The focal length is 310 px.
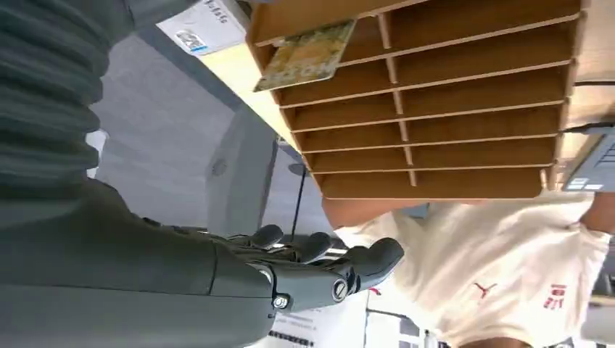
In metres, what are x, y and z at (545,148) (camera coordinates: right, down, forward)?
(0.165, -0.019, 0.216)

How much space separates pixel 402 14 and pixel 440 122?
8.2 cm

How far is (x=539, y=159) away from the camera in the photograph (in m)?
0.215

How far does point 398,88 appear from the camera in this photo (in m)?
0.207

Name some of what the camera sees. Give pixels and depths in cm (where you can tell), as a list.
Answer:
- small white labelled box (207, 25)
- patterned yellow-green card (308, 54): 18.2 cm

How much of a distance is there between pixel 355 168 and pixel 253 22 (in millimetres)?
142

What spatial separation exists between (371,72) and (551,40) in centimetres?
10.4

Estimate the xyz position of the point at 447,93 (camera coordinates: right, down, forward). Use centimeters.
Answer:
(9.6, -5.8, 21.6)

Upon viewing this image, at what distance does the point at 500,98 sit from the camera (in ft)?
0.646

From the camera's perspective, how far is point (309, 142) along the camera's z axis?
28.6cm

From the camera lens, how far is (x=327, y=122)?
254 millimetres

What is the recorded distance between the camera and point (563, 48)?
0.170m

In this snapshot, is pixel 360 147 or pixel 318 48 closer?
pixel 318 48

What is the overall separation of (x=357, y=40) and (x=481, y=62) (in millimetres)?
78

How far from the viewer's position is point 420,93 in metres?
0.226

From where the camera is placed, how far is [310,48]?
0.187 metres
